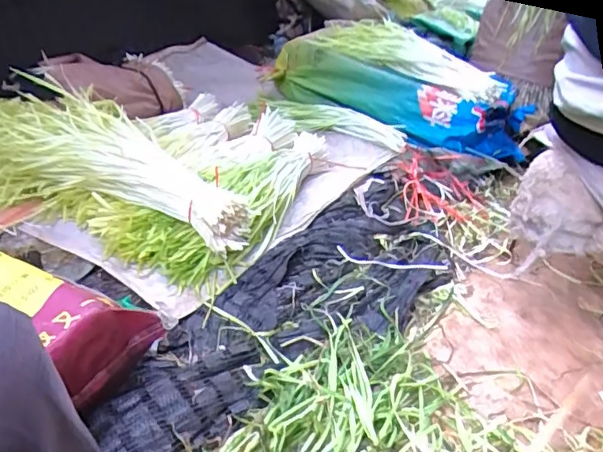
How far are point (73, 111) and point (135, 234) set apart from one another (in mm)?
368

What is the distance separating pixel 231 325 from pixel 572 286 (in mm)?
726

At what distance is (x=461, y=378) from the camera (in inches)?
33.73

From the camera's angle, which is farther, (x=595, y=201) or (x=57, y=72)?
(x=57, y=72)

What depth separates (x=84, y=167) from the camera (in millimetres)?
1027

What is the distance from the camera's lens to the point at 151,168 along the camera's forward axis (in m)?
1.004

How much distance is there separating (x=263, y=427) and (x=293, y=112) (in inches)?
39.50

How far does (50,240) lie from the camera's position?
1.023 meters

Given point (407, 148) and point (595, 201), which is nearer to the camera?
point (595, 201)

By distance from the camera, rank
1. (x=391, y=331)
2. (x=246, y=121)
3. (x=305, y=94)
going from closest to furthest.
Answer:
(x=391, y=331)
(x=246, y=121)
(x=305, y=94)

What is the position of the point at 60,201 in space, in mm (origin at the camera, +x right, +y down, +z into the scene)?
(-478, -49, 1054)

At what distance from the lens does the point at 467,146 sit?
1.452 metres

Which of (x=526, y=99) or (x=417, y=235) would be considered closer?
(x=417, y=235)

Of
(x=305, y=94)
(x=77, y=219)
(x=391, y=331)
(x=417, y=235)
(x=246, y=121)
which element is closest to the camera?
(x=391, y=331)

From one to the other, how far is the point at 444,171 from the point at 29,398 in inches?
50.37

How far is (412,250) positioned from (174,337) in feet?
1.707

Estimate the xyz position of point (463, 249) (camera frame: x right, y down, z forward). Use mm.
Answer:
(355, 51, 1164)

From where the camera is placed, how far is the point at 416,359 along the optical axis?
0.844 m

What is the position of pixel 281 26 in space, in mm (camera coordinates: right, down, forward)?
(-76, -770, 2052)

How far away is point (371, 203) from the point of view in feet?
3.980

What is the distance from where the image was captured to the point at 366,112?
1.523 metres

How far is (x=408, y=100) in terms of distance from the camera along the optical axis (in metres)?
1.430

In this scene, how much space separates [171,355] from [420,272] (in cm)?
50.4
